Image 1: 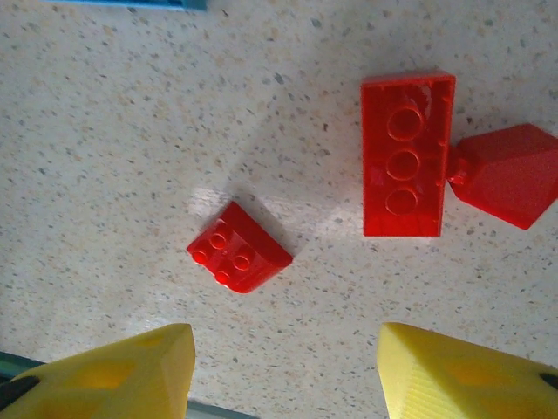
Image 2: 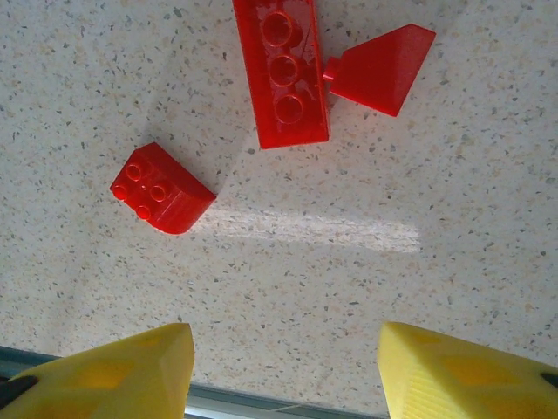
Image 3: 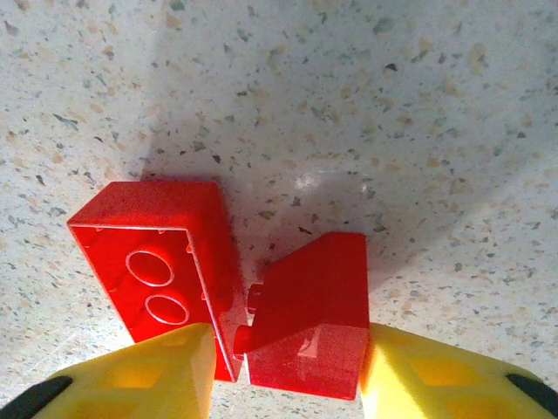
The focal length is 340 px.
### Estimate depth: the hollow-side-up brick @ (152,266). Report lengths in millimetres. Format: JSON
{"value_mm": 90}

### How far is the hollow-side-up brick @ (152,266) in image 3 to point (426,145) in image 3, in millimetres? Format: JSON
{"value_mm": 75}

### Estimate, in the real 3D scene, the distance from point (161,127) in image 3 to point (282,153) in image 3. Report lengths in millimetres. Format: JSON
{"value_mm": 32}

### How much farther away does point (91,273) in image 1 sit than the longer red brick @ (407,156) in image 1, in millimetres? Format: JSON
{"value_mm": 104}

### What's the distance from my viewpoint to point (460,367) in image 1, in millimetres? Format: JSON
{"value_mm": 69}

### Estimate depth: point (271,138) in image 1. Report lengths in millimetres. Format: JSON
{"value_mm": 163}

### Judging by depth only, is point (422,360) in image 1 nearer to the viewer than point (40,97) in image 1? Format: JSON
{"value": true}

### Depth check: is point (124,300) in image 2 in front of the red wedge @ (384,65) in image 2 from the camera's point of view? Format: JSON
{"value": false}

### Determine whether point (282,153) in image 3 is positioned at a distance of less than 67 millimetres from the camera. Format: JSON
{"value": false}

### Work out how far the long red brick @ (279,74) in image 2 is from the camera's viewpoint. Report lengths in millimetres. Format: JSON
{"value_mm": 144}

